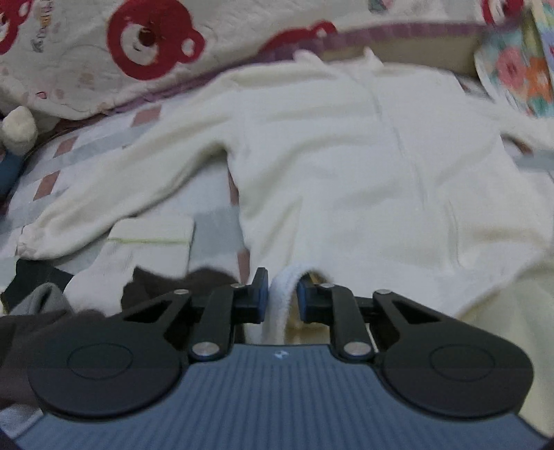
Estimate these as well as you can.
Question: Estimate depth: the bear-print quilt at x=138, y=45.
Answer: Looks like 40.8 cm.

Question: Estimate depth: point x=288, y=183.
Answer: Looks like 28.4 cm.

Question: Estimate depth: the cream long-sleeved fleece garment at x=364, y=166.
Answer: Looks like 29.7 cm.

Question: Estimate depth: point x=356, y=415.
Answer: Looks like 3.9 cm.

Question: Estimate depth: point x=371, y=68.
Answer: Looks like 46.4 cm.

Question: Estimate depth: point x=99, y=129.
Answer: Looks like 45.8 cm.

